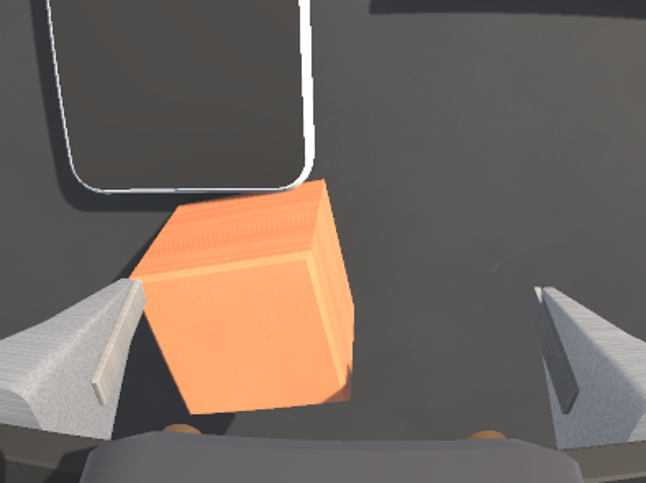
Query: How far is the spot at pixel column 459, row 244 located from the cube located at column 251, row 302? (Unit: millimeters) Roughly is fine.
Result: Roughly 75 mm.
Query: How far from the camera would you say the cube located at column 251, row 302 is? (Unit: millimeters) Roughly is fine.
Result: I'd estimate 139 mm.
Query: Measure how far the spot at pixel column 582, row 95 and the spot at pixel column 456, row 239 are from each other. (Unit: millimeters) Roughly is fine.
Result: They're about 60 mm apart.
